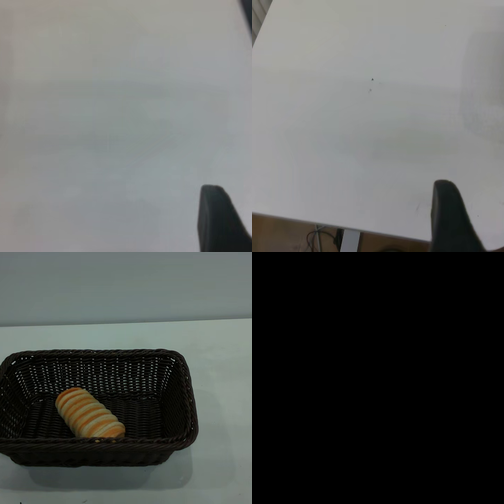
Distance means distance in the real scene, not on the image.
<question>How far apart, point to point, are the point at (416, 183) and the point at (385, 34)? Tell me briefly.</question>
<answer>I'd say 10.5 inches.</answer>
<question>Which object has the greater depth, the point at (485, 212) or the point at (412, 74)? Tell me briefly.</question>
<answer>The point at (412, 74) is the farther one.</answer>
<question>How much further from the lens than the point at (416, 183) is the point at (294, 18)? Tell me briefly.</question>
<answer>Close to 5.7 inches.</answer>
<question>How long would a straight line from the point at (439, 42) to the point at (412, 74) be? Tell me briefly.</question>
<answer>Roughly 3.2 inches in a straight line.</answer>
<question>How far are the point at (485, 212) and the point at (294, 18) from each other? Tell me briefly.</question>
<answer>Estimated: 17.7 inches.</answer>
